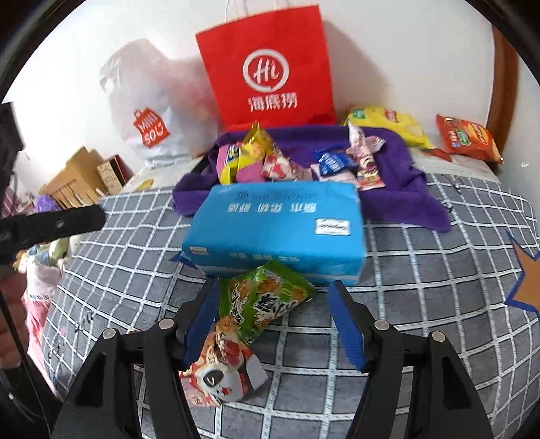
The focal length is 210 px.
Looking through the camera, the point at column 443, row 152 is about 306 mm away.
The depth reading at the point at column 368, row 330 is 69 mm.
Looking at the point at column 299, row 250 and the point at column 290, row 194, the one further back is the point at column 290, row 194.
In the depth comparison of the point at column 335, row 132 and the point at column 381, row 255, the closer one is the point at column 381, row 255.
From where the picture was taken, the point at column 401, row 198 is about 192 mm away.
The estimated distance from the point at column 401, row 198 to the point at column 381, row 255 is 66 mm.
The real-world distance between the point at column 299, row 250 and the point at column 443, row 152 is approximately 413 mm.
